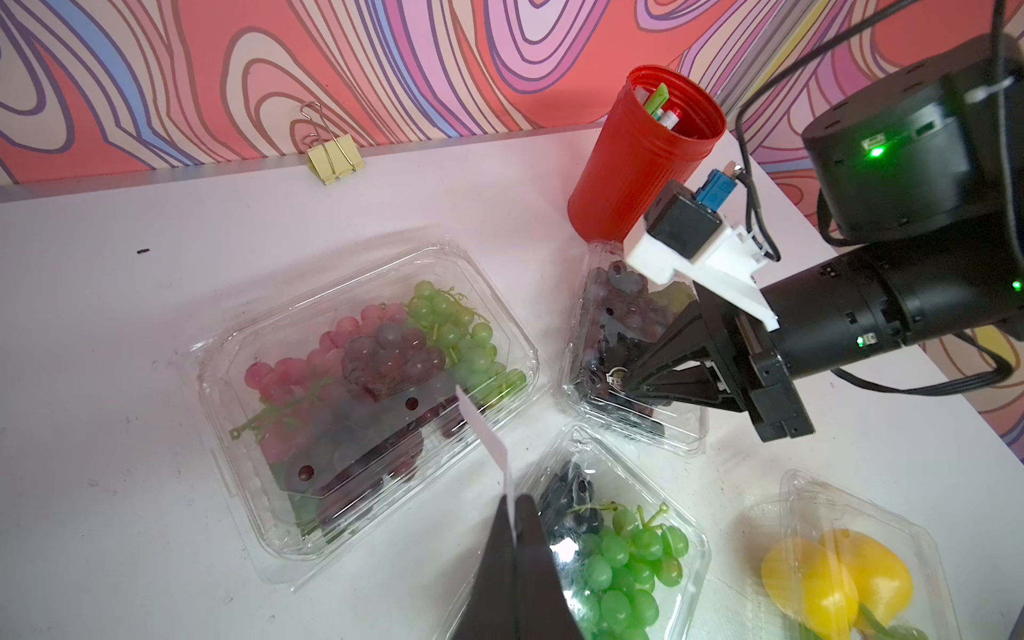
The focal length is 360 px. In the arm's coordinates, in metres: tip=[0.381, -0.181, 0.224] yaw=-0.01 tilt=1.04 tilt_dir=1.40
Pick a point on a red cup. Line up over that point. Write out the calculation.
Red cup: at (641, 154)
Going straight down, the gripper lands at: (441, 537)
Offset right in the picture ≈ 0.148 m
Offset up in the picture ≈ 0.297 m
Picture right, in the arm's axes = (cos(yaw), sin(yaw)) = (cos(-0.01), sin(-0.01)) = (1.000, -0.010)
Picture up, in the arm's axes = (-sin(yaw), cos(yaw)) = (0.010, 1.000)
Move = offset right × picture right + offset up × picture up = 0.148 × (1.000, -0.010) + 0.297 × (0.010, 1.000) = (0.151, 0.296) m
Target = tip + move = (0.381, -0.181) + (0.151, 0.296) = (0.532, 0.115) m
Length of the move = √(0.151² + 0.296²) = 0.332 m
Lined up before moving (within 0.02 m)? 0.332 ≥ 0.02, so no
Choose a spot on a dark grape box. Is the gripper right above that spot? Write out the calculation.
Dark grape box: at (328, 381)
Going straight down, the gripper lands at: (441, 537)
Offset right in the picture ≈ -0.093 m
Offset up in the picture ≈ 0.088 m
Picture right, in the arm's axes = (cos(yaw), sin(yaw)) = (cos(-0.01), sin(-0.01)) = (1.000, -0.010)
Picture up, in the arm's axes = (-sin(yaw), cos(yaw)) = (0.010, 1.000)
Move = offset right × picture right + offset up × picture up = -0.093 × (1.000, -0.010) + 0.088 × (0.010, 1.000) = (-0.092, 0.089) m
Target = tip + move = (0.381, -0.181) + (-0.092, 0.089) = (0.289, -0.092) m
Length of the move = √((-0.092)² + 0.089²) = 0.128 m
Lined up (within 0.02 m)? 0.128 ≥ 0.02, so no
